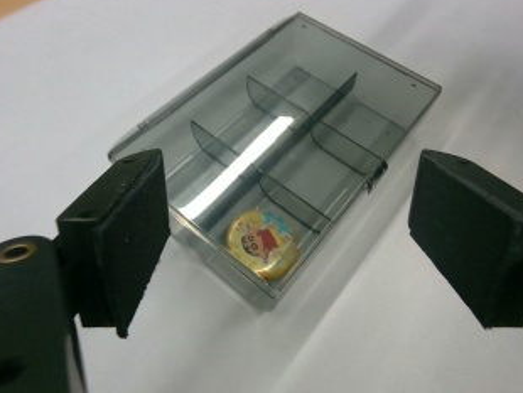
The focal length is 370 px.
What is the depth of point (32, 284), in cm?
6.1
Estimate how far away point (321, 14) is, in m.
0.362
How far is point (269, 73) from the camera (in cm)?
29.6
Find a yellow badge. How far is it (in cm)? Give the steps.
Location: (262, 242)
Opposite edges: (237, 219), (291, 265)
Apparent size = √((291 − 237)² + (265 − 219)²) = 71 px
True size ≈ 4.3 cm
Distance = focal length × true size / apparent size = 370 × 4.3 / 71 = 22.4 cm
